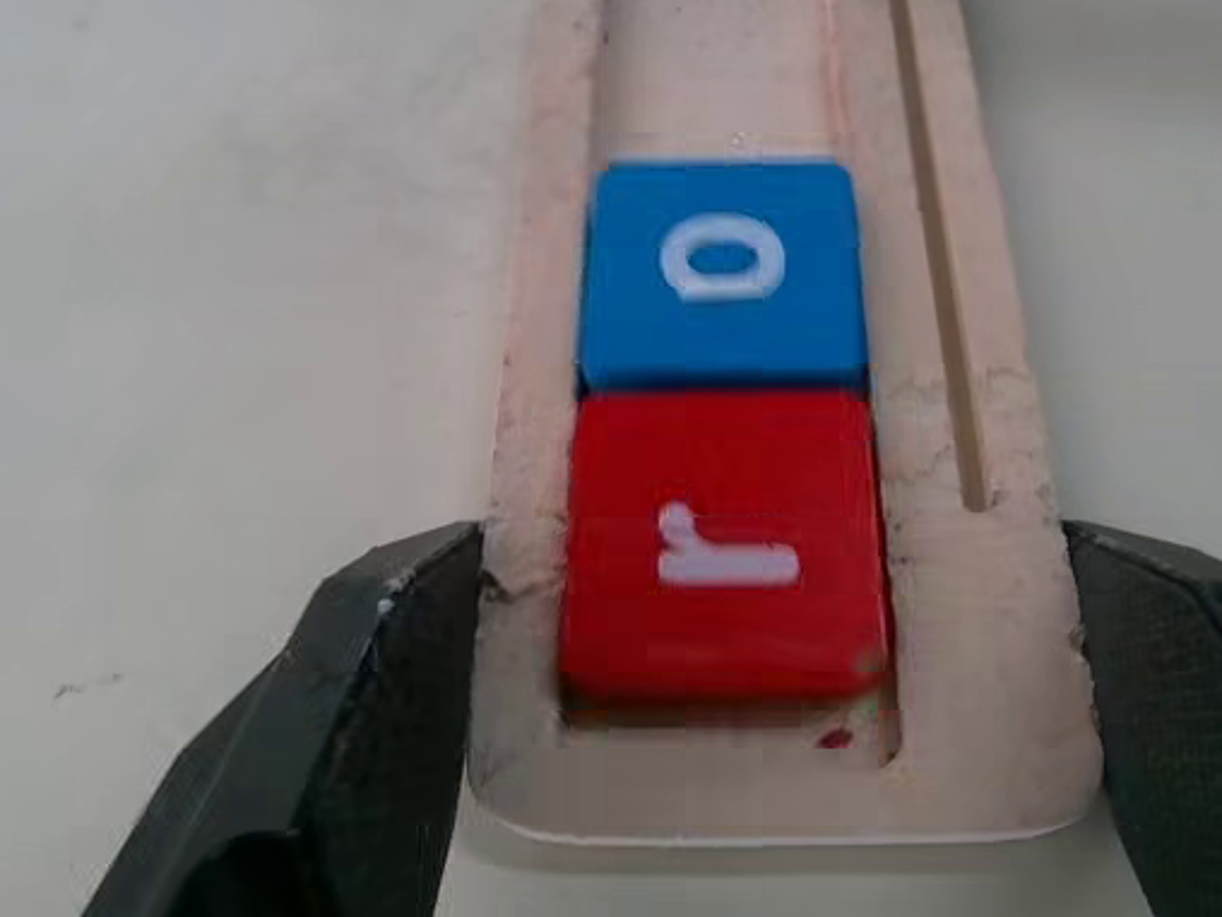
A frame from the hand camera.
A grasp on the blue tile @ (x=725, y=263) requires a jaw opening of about 3.0 centimetres.
